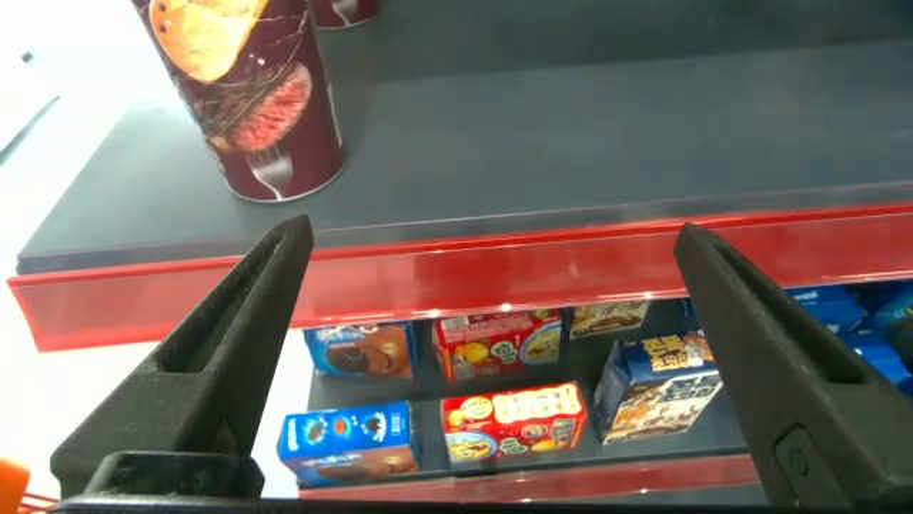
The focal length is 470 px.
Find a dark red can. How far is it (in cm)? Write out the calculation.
Position in the image: (251, 93)
Endpoints: (190, 112), (318, 48)
Size in pixels = sqrt((318 - 190)^2 + (112 - 48)^2) = 143 px
Actual size ≈ 6.2 cm
Depth = focal length * actual size / size in pixels = 470 * 6.2 / 143 = 20.4 cm
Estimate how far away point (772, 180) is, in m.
0.225
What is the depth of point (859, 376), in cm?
7.9
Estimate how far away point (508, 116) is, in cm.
27.3
